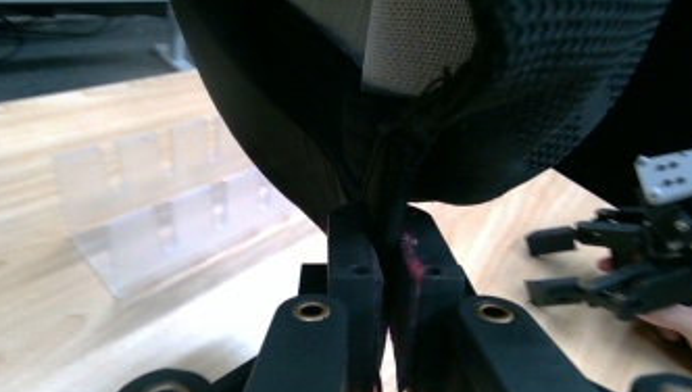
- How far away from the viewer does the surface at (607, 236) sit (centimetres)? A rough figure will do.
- Around 38 cm.
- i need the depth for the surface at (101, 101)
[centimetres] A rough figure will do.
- Somewhere near 42 cm.
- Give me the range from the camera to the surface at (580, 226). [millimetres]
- About 396 mm.
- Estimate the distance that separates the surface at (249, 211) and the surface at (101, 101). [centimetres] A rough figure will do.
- Somewhere around 22 cm.
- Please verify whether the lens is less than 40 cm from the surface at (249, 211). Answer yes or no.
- Yes
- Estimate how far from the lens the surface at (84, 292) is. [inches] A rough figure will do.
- I'd say 11 in.
